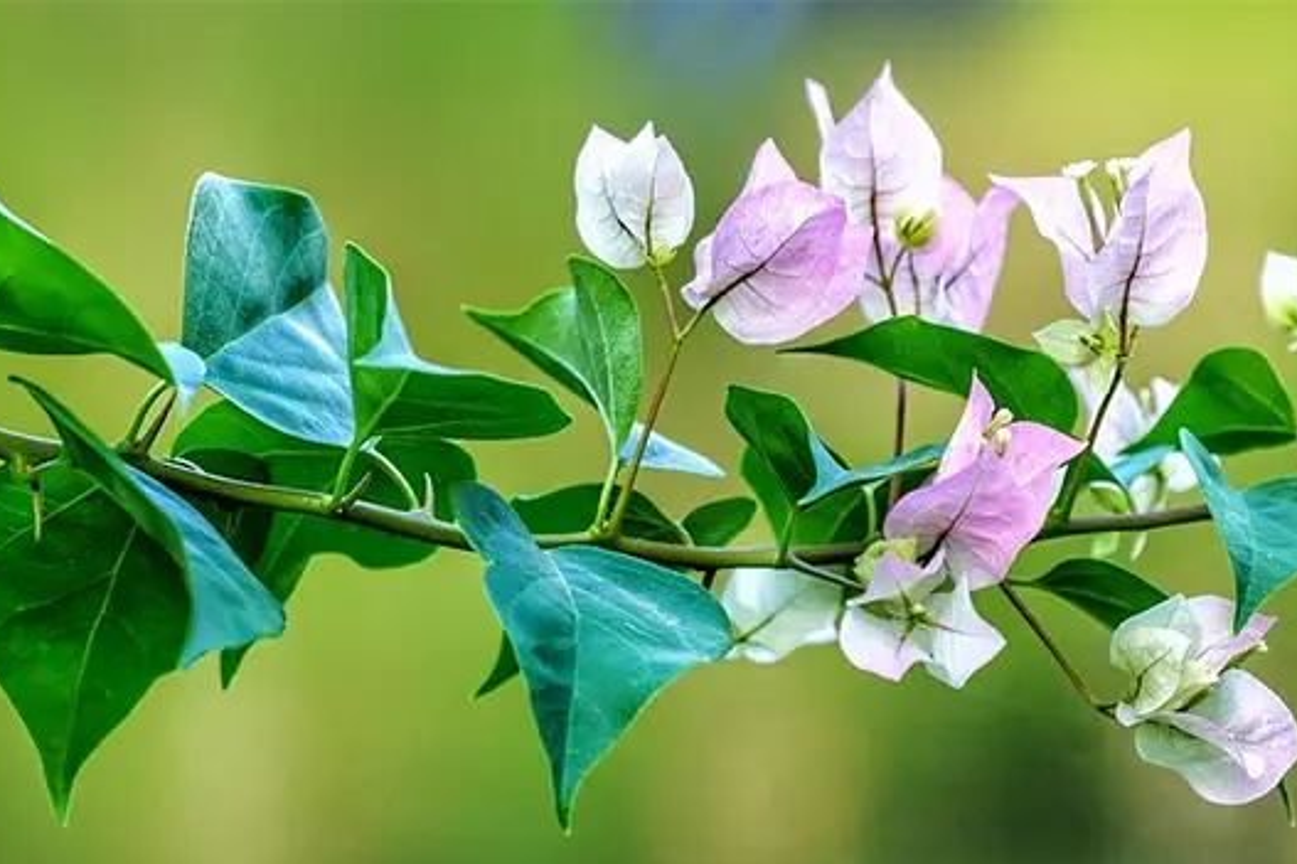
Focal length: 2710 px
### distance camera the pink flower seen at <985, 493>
approximately 497 mm

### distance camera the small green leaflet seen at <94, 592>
approximately 479 mm

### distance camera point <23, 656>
approximately 479 mm

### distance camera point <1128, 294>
approximately 524 mm

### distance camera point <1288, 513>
approximately 519 mm

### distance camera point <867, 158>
approximately 549 mm

